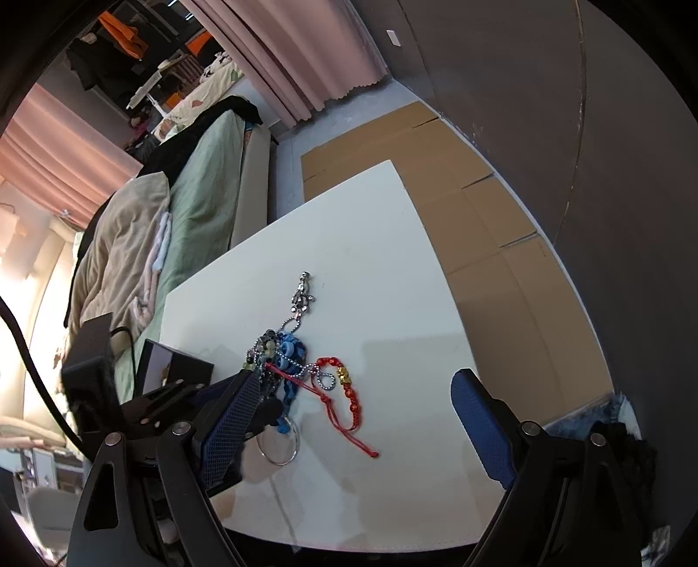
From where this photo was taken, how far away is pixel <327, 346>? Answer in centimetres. 22.4 cm
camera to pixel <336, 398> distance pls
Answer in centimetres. 20.3 cm
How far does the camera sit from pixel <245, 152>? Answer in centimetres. 95.5 cm
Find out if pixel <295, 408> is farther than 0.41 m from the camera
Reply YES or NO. NO
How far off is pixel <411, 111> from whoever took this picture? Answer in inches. 40.1 in
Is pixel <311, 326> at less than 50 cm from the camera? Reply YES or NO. YES
